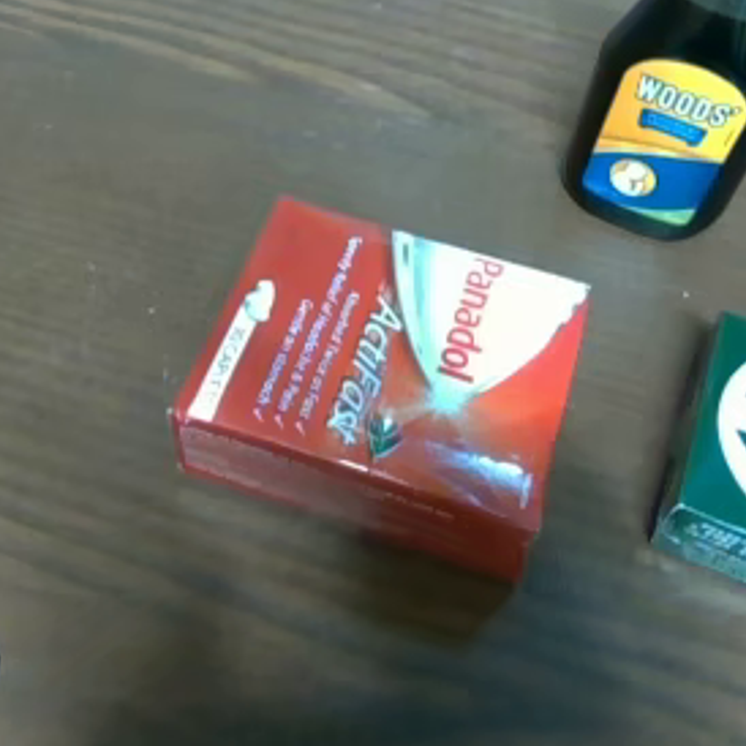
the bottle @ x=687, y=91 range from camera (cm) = 24
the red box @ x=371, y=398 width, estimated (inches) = 3
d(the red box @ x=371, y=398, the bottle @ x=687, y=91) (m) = 0.12
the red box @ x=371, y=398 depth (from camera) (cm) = 20
